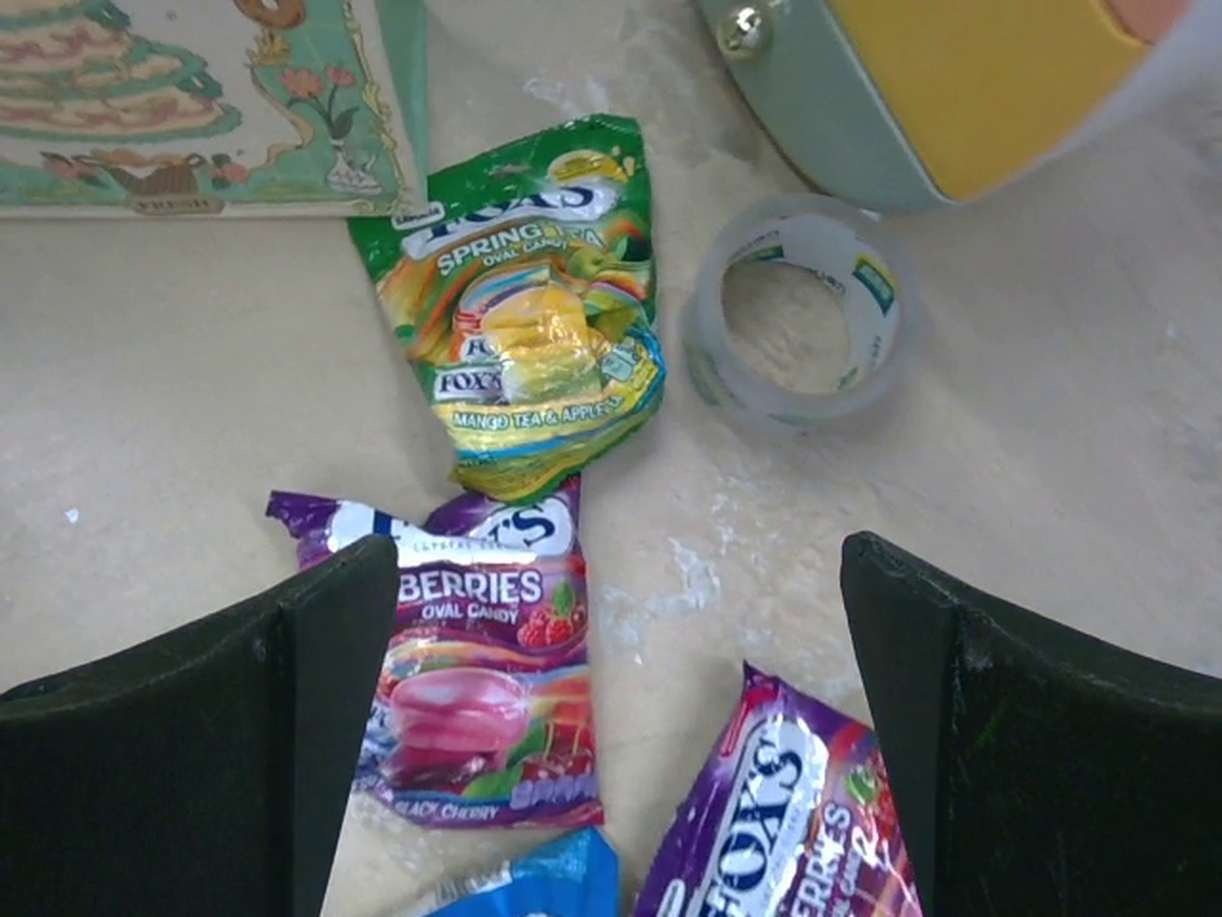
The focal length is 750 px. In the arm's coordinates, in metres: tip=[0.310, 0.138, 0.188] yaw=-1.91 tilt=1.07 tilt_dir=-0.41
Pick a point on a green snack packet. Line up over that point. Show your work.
Green snack packet: pixel (516, 291)
Spot straight below the gripper: (574, 571)
Error right in the picture ≈ -0.024 m
Error up in the picture ≈ 0.105 m
Picture right, in the arm's axes = (cos(yaw), sin(yaw)) = (cos(-1.91), sin(-1.91)) = (-0.333, -0.943)
Picture up, in the arm's axes = (-sin(yaw), cos(yaw)) = (0.943, -0.333)
Move = error right × picture right + error up × picture up = -0.024 × (-0.333, -0.943) + 0.105 × (0.943, -0.333) = (0.107, -0.012) m
New position = tip + move = (0.310, 0.138) + (0.107, -0.012) = (0.417, 0.126) m
Distance to move = √(0.107² + (-0.012)²) = 0.108 m
Already lined up (within 0.02 m)? 0.108 ≥ 0.02, so no
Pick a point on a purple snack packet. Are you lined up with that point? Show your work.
Purple snack packet: pixel (783, 830)
Spot straight below the gripper: (574, 571)
Error right in the picture ≈ 0.082 m
Error up in the picture ≈ -0.099 m
Picture right, in the arm's axes = (cos(yaw), sin(yaw)) = (cos(-1.91), sin(-1.91)) = (-0.333, -0.943)
Picture up, in the arm's axes = (-sin(yaw), cos(yaw)) = (0.943, -0.333)
Move = error right × picture right + error up × picture up = 0.082 × (-0.333, -0.943) + (-0.099) × (0.943, -0.333) = (-0.121, -0.044) m
New position = tip + move = (0.310, 0.138) + (-0.121, -0.044) = (0.189, 0.094) m
Distance to move = √((-0.121)² + (-0.044)²) = 0.129 m
Lined up (within 0.02 m)? 0.129 ≥ 0.02, so no
